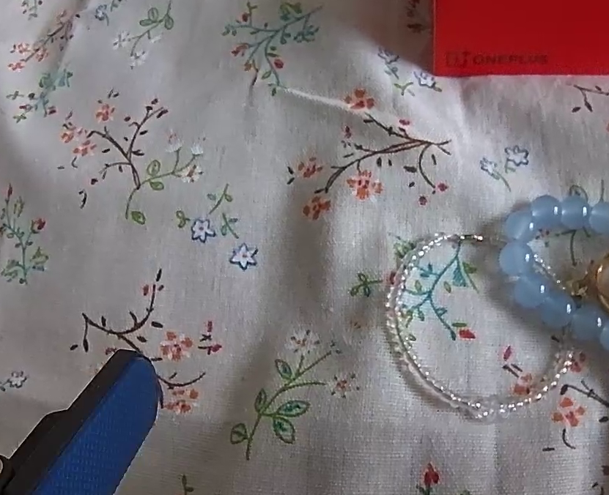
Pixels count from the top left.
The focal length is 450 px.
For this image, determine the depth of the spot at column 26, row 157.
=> I'd say 23.5cm.
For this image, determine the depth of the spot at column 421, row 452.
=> I'd say 14.9cm.
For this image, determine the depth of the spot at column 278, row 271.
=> I'd say 18.3cm.
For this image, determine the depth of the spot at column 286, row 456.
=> I'd say 15.6cm.
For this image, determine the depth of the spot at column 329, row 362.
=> I'd say 16.6cm.
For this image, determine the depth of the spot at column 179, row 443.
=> I'd say 16.5cm.
